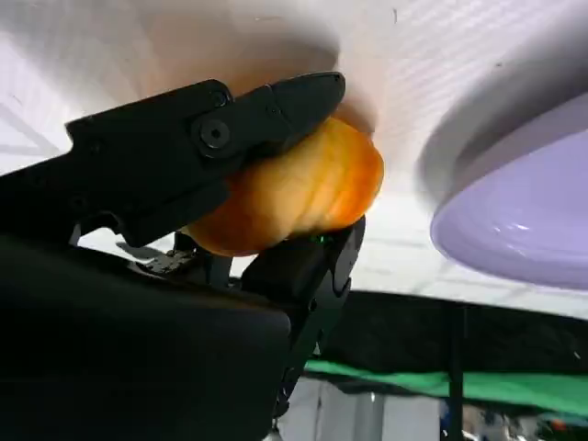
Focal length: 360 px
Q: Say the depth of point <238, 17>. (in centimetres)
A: 10.9 centimetres
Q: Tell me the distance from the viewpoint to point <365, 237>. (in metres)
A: 0.272 metres
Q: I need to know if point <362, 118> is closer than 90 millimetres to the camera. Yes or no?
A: No
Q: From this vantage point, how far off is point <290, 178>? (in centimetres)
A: 9.8 centimetres
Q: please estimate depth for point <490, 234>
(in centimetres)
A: 21.0 centimetres
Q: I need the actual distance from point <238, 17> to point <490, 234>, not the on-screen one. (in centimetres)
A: 18.0 centimetres
